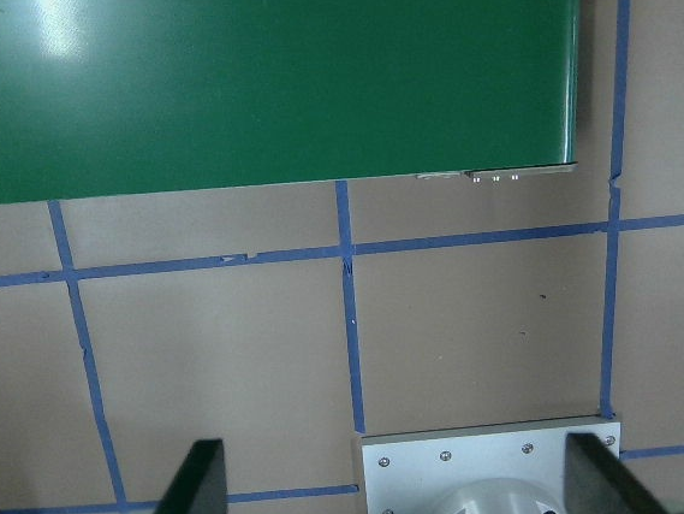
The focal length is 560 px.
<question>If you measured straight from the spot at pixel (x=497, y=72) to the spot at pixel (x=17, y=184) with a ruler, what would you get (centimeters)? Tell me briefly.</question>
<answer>The spot at pixel (x=497, y=72) and the spot at pixel (x=17, y=184) are 34.7 centimeters apart.</answer>
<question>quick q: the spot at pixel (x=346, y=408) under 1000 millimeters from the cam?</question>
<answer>Yes.</answer>
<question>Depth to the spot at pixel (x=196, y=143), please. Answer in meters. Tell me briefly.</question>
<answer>In this image, the depth of the spot at pixel (x=196, y=143) is roughly 0.394 meters.</answer>
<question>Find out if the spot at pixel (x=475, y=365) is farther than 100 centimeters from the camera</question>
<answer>No.</answer>
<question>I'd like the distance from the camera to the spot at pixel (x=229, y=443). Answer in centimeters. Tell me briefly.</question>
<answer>The spot at pixel (x=229, y=443) appears at a camera distance of 55.1 centimeters.</answer>
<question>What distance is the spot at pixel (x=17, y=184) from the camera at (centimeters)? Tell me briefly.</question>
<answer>The estimated depth of the spot at pixel (x=17, y=184) from the camera is 39.9 centimeters.</answer>
